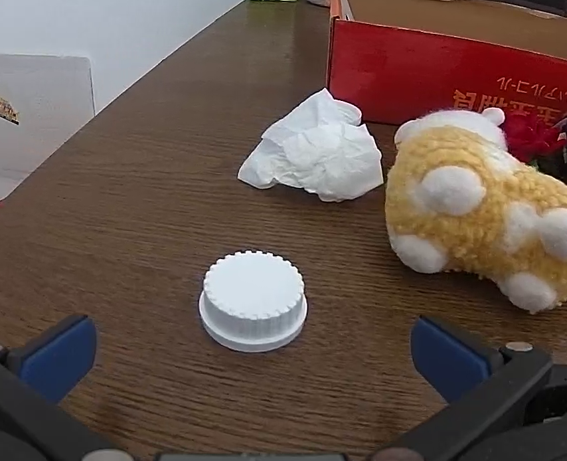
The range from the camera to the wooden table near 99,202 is 25.0 centimeters.
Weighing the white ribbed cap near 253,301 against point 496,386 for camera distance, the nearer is point 496,386.
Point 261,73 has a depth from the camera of 42.2 centimeters.
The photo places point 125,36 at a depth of 88.3 centimeters.
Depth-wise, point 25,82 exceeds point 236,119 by 63.4 centimeters.
